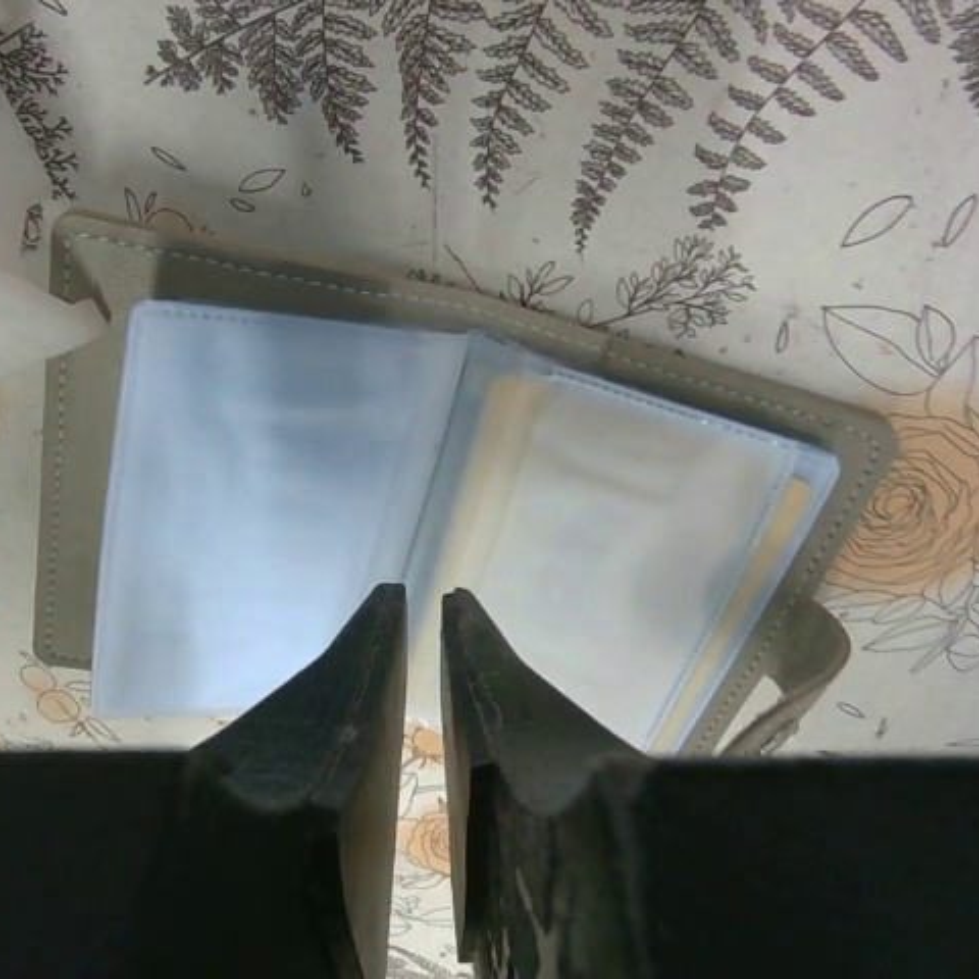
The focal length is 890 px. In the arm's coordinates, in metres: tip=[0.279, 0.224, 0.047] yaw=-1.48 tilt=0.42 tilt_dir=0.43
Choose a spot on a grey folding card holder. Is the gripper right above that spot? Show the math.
Grey folding card holder: at (270, 512)
Going straight down, the gripper lands at: (449, 509)
Error right in the image ≈ -0.034 m
Error up in the image ≈ 0.004 m
Image right, in the arm's axes = (cos(yaw), sin(yaw)) = (cos(-1.48), sin(-1.48)) = (0.091, -0.996)
Image up, in the arm's axes = (-sin(yaw), cos(yaw)) = (0.996, 0.091)
Move = error right * image right + error up * image up = -0.034 * (0.091, -0.996) + 0.004 * (0.996, 0.091) = (0.001, 0.034) m
New position = tip + move = (0.279, 0.224) + (0.001, 0.034) = (0.280, 0.258) m
Distance to move = sqrt(0.001^2 + 0.034^2) = 0.034 m
Lined up (within 0.02 m)? 0.034 >= 0.02, so no
